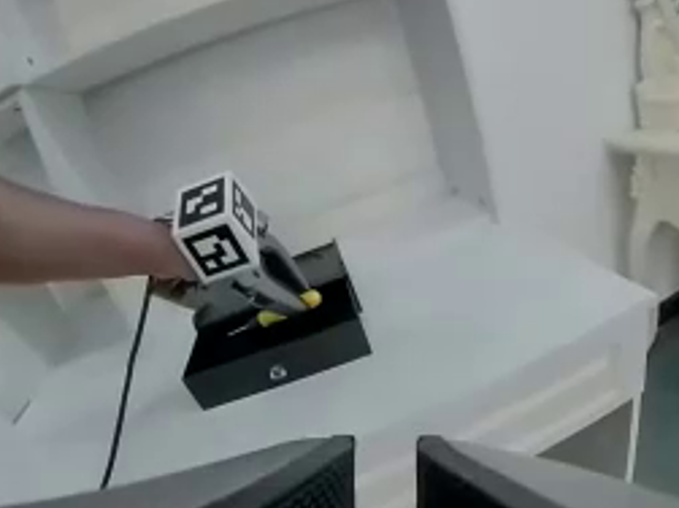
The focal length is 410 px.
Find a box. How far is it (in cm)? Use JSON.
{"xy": [285, 347], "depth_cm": 46.6}
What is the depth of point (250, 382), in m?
0.470
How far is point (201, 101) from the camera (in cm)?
75.4
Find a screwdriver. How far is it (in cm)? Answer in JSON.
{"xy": [312, 298], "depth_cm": 50.3}
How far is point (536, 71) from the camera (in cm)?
93.9
